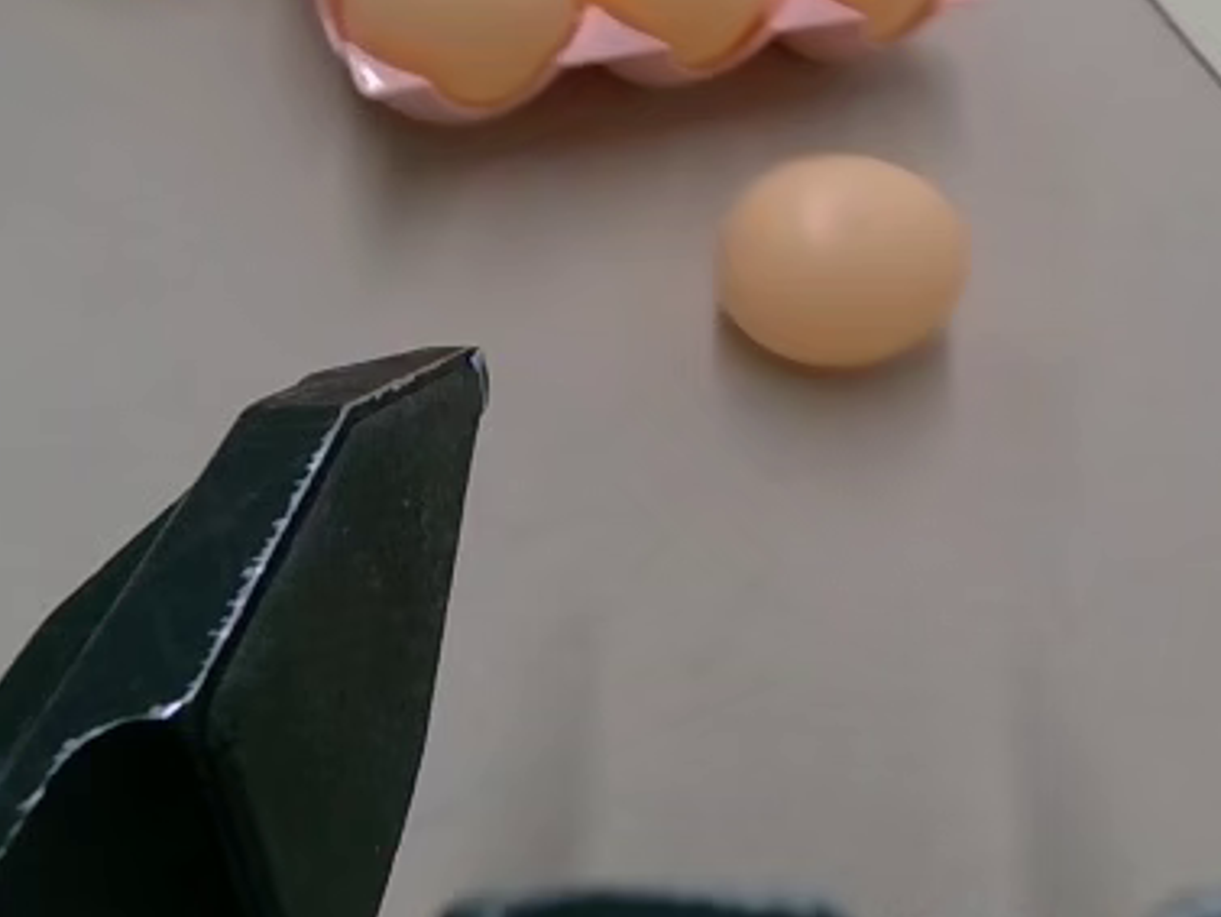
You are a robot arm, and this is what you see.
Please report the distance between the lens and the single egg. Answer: about 22.4cm
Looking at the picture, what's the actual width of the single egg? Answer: about 4.6cm
